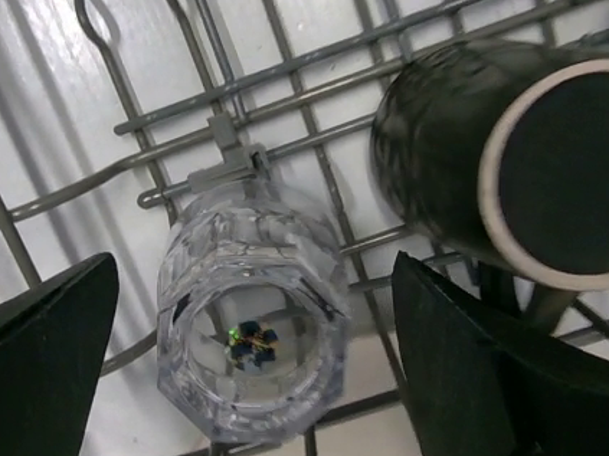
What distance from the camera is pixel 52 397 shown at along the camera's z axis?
0.354ft

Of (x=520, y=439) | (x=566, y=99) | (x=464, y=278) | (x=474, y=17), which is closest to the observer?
(x=520, y=439)

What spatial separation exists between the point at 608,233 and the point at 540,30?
9.8cm

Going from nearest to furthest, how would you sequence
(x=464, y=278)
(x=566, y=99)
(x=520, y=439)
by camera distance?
(x=520, y=439) < (x=566, y=99) < (x=464, y=278)

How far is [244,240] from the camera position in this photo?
0.475 feet

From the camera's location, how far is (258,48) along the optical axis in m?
0.191

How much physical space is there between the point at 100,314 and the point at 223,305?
0.031 meters

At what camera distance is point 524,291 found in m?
0.211

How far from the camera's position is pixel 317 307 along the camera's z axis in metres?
0.136

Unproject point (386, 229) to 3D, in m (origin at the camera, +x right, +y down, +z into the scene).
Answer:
(0.030, 0.000, 0.211)

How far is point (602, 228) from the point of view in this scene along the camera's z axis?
123mm

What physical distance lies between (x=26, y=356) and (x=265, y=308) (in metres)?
0.054

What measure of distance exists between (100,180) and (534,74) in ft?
0.446

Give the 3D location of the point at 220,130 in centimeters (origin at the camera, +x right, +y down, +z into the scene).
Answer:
(-2.9, -3.4, 19.3)

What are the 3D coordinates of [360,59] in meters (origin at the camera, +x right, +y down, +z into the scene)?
(0.019, -0.058, 0.193)

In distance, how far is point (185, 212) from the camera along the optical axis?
19.2 cm

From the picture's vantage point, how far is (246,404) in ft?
0.449

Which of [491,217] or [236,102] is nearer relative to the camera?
[491,217]

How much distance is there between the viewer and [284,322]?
0.135 m

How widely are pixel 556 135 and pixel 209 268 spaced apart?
8.1 centimetres

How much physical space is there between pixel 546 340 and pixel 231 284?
0.068m

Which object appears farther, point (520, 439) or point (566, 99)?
point (566, 99)

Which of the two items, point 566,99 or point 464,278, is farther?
point 464,278
